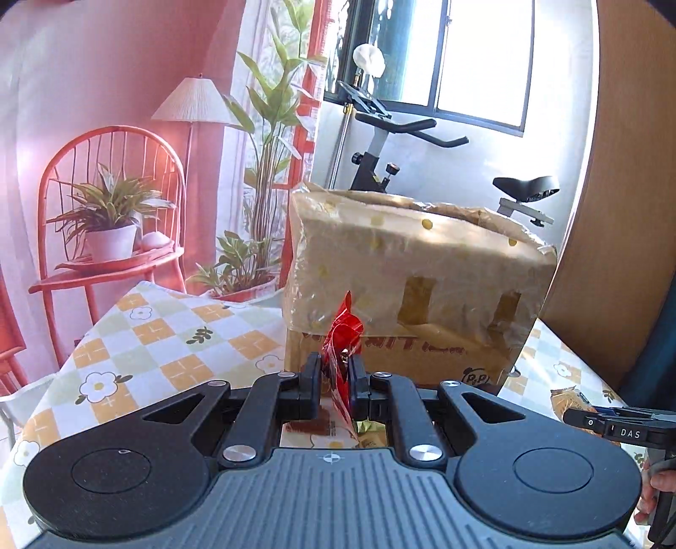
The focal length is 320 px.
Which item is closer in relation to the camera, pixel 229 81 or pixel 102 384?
pixel 102 384

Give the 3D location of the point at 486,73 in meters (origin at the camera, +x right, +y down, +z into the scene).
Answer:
(0.730, -1.014, 1.116)

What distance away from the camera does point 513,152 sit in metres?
1.062

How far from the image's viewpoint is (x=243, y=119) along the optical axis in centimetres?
78.5

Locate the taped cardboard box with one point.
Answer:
(418, 270)

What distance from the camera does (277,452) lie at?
0.199 ft

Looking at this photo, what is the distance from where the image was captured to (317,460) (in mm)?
58

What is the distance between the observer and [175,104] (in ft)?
1.995

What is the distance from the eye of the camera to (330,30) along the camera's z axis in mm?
835

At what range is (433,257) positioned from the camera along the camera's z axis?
283 millimetres

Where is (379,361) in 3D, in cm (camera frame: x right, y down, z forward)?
(5.1, 8.2, 33.9)

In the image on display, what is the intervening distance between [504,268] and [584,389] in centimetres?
36.0

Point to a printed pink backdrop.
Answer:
(105,126)

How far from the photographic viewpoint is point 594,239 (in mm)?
518

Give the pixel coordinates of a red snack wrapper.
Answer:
(344, 333)

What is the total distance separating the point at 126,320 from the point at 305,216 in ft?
1.189

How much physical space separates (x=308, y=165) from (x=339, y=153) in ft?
1.882

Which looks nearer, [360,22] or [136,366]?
[136,366]

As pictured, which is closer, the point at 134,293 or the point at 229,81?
the point at 134,293

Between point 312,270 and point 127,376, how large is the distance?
0.277 meters
